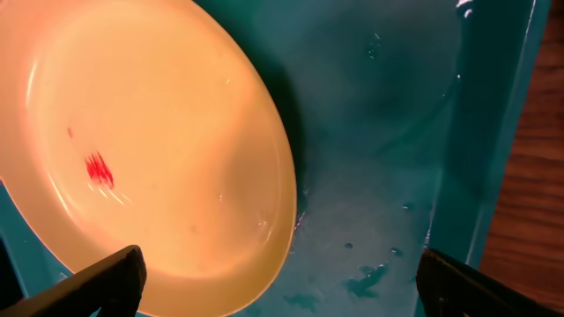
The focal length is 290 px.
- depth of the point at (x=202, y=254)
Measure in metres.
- 0.173 metres.
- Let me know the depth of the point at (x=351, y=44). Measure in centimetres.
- 11.5 centimetres.
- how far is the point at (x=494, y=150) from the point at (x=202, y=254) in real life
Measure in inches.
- 6.2 inches.
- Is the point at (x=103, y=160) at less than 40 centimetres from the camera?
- Yes.
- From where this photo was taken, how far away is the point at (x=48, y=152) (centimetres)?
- 19.1 centimetres.
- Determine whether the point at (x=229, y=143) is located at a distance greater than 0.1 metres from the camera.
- Yes.
